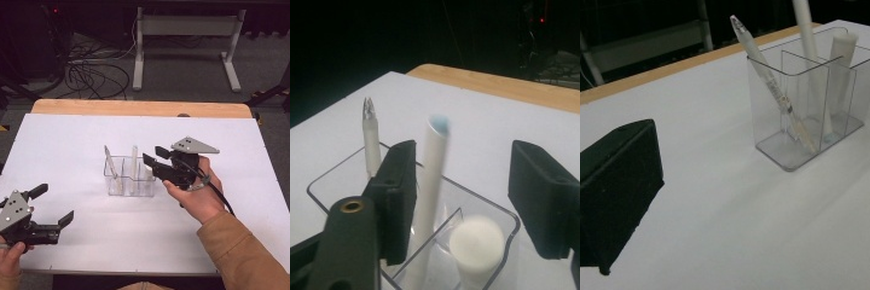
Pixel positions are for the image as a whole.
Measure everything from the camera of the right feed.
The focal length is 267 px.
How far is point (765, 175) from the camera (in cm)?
25.8
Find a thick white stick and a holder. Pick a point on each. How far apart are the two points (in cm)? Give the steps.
Thick white stick: at (842, 59), depth ≈ 22.5 cm
Holder: at (818, 112), depth ≈ 23.9 cm
Difference across the image ≈ 4.7 cm
Depth difference = 23.9 − 22.5 = 1.4 cm
Straight-line distance = √(difference across the image² + depth difference²) = √(4.7² + 1.4²) = 4.9 cm
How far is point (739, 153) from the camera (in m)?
0.287
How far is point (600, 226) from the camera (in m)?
0.062
